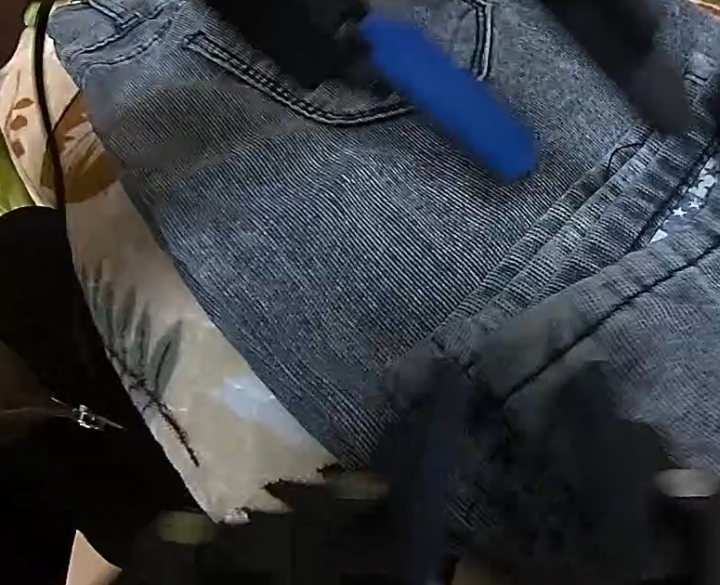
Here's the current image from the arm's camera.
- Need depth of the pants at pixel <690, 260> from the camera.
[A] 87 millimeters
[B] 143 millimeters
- B
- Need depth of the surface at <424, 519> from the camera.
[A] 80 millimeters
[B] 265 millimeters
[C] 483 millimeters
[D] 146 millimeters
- A
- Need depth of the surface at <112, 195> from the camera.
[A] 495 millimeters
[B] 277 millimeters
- B
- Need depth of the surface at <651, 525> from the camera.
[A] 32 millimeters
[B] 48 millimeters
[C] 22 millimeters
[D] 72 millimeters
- D
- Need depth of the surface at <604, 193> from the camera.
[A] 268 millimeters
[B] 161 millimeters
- B
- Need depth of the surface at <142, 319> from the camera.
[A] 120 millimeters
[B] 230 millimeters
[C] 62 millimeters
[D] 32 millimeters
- B
